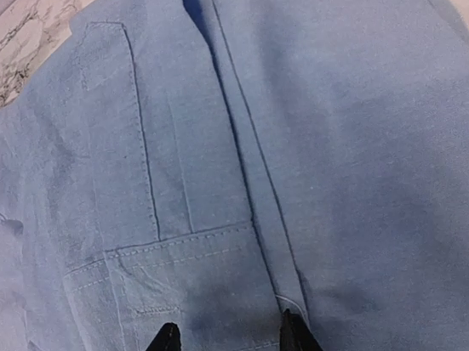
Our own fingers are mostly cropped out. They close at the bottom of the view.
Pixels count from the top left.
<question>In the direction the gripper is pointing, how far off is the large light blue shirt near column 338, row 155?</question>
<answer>2.8cm</answer>
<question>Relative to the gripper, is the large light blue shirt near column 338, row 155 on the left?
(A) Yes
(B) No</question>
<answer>(B)</answer>
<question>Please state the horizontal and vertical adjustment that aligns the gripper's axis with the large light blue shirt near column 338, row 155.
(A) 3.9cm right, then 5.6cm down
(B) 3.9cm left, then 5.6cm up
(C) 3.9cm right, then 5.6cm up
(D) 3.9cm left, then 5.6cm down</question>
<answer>(C)</answer>
